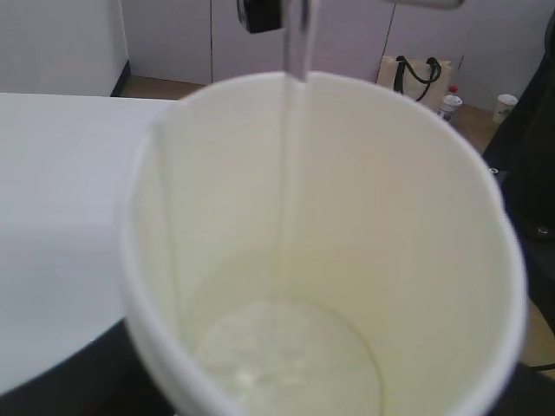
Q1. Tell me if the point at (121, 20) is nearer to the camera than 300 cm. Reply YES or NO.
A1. YES

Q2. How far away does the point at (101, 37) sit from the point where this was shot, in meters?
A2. 1.46

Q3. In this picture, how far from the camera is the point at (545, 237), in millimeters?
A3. 302

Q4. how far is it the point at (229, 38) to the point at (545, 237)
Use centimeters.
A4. 165

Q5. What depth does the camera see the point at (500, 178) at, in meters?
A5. 0.34

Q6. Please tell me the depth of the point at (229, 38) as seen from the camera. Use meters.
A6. 1.76

